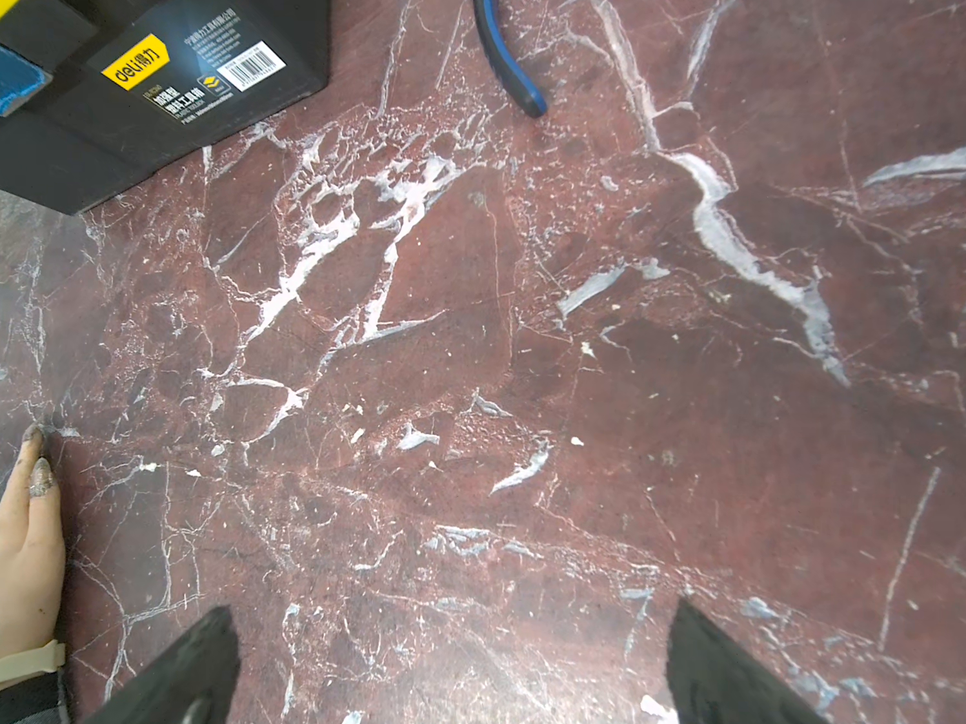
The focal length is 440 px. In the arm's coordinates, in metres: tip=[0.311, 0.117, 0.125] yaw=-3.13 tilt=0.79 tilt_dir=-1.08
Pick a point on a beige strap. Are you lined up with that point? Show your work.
Beige strap: at (35, 662)
Spot straight below the gripper: (560, 556)
Gap right in the image ≈ -0.377 m
Gap up in the image ≈ -0.093 m
Image right, in the arm's axes = (cos(yaw), sin(yaw)) = (cos(-3.13), sin(-3.13)) = (-1.000, -0.012)
Image up, in the arm's axes = (-sin(yaw), cos(yaw)) = (0.012, -1.000)
Move = gap right · image right + gap up · image up = -0.377 · (-1.000, -0.012) + (-0.093) · (0.012, -1.000) = (0.376, 0.098) m
Target = tip + move = (0.311, 0.117) + (0.376, 0.098) = (0.687, 0.215) m
Length of the move = √(0.376² + 0.098²) = 0.389 m
Lined up (within 0.02 m)? 0.389 ≥ 0.02, so no
